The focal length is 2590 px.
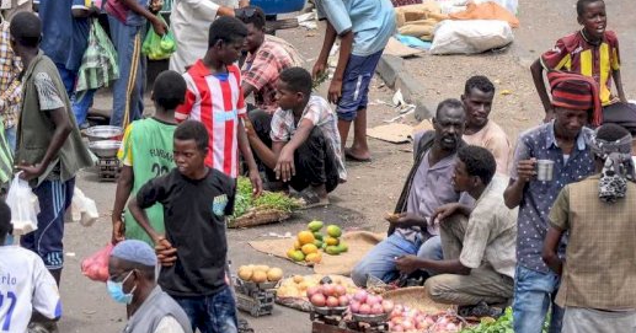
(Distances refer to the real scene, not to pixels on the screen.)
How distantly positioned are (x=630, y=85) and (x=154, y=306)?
57.2 ft

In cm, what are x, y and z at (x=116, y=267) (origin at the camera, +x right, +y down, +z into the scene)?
(-76, 38, 983)

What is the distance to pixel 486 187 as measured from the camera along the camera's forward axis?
48.5ft

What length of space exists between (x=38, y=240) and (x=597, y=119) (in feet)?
12.9

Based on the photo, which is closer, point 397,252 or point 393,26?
point 397,252

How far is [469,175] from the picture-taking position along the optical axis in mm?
14555

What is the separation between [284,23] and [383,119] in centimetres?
667

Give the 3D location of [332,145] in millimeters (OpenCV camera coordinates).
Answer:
(113, -159, 19783)

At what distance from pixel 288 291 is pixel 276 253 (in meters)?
1.61

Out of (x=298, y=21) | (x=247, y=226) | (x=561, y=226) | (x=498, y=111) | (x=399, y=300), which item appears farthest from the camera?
(x=298, y=21)

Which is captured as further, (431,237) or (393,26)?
(393,26)

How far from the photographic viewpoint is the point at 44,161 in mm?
14264

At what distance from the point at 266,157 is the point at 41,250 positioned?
5.00 m

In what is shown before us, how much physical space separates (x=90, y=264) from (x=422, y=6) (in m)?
16.3

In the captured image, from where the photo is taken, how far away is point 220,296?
12378 mm

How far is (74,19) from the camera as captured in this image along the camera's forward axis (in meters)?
21.9

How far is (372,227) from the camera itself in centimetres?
1932

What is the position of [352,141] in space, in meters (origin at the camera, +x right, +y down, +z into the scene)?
(0.31, -0.22, 23.36)

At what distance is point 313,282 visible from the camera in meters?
16.7

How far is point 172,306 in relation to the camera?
9.65 metres

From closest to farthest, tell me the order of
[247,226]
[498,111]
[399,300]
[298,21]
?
[399,300] → [247,226] → [498,111] → [298,21]

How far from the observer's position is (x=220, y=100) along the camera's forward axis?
15145 mm

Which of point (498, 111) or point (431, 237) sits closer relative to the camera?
point (431, 237)
